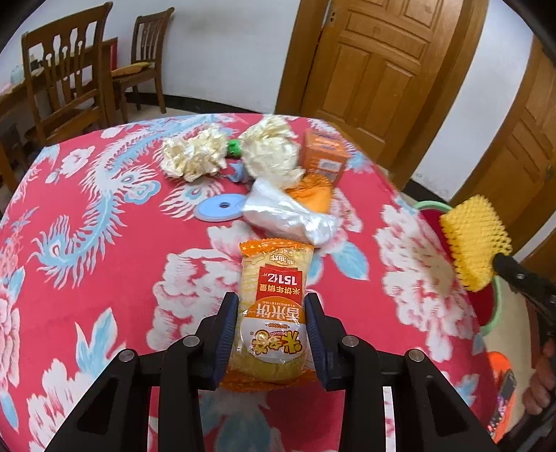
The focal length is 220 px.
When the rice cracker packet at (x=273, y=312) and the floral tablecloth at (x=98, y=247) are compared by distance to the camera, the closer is the rice cracker packet.
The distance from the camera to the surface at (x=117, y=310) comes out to 11.5 cm.
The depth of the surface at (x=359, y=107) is 131.1 cm.
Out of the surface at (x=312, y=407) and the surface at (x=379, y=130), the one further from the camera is the surface at (x=379, y=130).
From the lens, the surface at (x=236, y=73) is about 121.9 cm away.
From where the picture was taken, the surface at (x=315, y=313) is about 9.5 cm away.
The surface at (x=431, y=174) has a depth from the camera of 117.0 cm.
